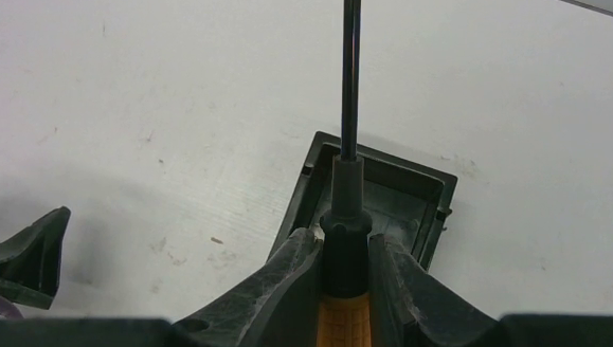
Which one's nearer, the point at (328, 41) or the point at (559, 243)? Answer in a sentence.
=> The nearer one is the point at (559, 243).
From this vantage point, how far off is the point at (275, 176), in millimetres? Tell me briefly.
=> Roughly 449 millimetres from the viewpoint.
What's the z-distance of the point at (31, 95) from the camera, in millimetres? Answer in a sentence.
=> It's about 496 millimetres away.
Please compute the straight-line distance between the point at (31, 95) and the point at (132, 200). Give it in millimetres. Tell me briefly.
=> Around 158 millimetres, point to point.
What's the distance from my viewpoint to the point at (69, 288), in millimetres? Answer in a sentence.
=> The point at (69, 288) sits about 449 millimetres away.
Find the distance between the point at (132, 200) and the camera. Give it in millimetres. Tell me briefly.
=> Estimated at 460 millimetres.
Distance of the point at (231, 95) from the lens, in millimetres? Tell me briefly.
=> 473 millimetres or so.
